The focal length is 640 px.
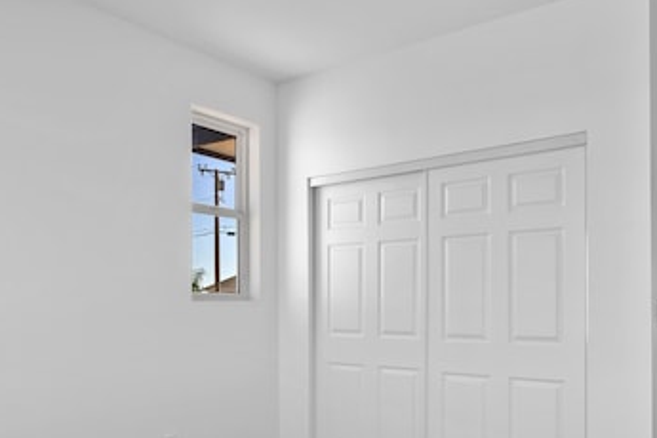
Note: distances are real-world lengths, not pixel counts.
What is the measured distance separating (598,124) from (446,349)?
1.50 m

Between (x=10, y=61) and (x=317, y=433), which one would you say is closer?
(x=10, y=61)

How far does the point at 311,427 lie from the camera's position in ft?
14.3

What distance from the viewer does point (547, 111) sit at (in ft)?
11.6

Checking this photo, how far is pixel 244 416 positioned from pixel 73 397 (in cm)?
131

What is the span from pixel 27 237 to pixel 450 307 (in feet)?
7.73

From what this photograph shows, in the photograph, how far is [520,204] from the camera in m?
3.63

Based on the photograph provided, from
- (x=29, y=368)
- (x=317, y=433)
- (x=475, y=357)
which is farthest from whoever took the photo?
(x=317, y=433)

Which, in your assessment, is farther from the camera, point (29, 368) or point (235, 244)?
point (235, 244)

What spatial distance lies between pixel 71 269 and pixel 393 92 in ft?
7.27

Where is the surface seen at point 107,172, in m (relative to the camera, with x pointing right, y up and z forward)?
(-1.21, 0.25, 3.58)

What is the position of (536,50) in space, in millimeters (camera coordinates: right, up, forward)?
(1129, 902, 3636)

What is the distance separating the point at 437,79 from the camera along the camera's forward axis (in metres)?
4.01

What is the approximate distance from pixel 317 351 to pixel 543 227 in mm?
1783

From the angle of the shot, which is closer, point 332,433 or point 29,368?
point 29,368

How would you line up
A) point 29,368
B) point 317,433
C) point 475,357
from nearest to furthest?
point 29,368, point 475,357, point 317,433

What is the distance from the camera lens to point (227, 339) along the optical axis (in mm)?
4194

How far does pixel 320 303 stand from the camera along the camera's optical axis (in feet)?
14.7

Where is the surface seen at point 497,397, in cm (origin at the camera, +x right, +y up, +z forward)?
(97, -102, 358)

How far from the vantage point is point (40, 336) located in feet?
10.4

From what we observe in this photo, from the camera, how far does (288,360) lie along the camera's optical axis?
451 cm

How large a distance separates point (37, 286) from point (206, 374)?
4.11 ft

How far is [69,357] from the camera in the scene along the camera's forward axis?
3263 mm
